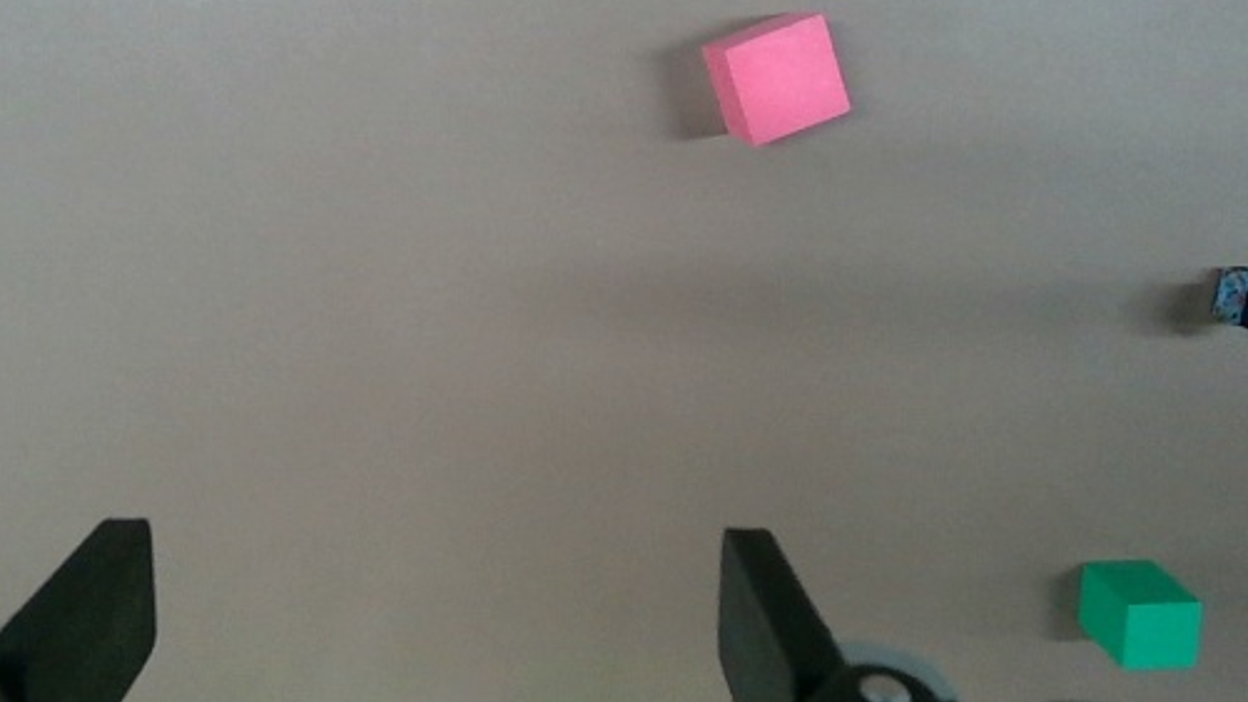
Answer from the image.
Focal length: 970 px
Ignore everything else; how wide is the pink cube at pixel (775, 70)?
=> My estimate is 6.8 cm.
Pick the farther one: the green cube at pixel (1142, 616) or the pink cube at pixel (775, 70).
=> The green cube is further away.
